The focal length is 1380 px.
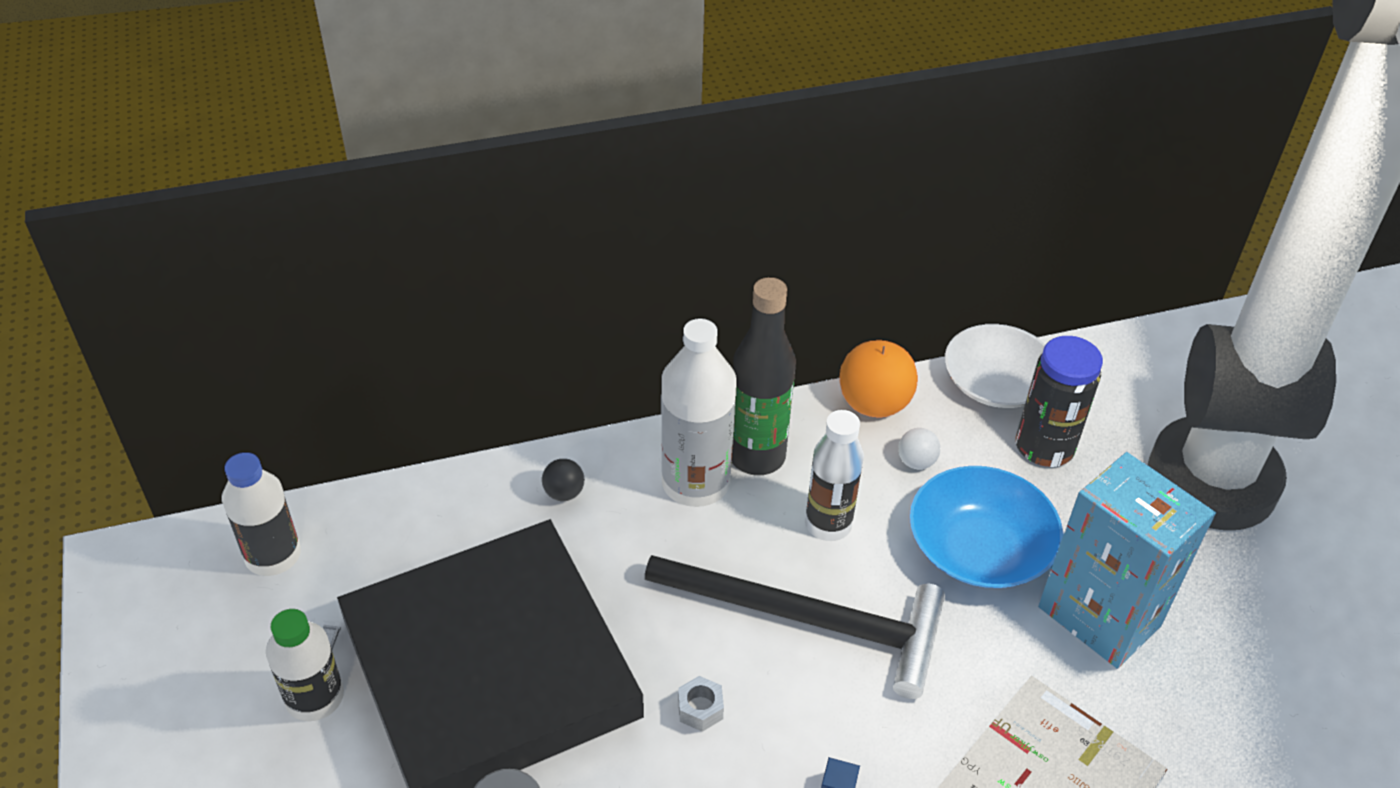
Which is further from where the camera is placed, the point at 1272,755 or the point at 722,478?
the point at 722,478

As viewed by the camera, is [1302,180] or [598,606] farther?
[598,606]

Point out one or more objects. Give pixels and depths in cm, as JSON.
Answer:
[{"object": "bottle", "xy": [763, 384], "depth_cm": 130.6}, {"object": "jar", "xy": [1059, 400], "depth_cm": 134.3}]

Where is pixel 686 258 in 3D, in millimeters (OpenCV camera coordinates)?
(-18, -176, 1792)

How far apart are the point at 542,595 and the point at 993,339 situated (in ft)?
1.947

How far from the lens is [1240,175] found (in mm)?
1990

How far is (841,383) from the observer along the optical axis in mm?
1441

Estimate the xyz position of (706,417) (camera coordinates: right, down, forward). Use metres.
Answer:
(0.006, 0.022, 1.279)

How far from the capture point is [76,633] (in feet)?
4.135

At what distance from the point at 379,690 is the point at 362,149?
148.9 cm

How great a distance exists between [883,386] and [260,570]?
637 millimetres

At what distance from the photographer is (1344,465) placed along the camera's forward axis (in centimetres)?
143.1

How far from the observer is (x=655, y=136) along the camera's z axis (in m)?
1.636

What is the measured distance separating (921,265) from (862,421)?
535 mm

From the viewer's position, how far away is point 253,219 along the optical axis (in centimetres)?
155.7

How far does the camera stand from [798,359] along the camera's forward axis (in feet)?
6.562

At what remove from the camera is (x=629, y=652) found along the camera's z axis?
1259 millimetres

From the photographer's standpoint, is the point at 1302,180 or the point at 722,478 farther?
the point at 722,478
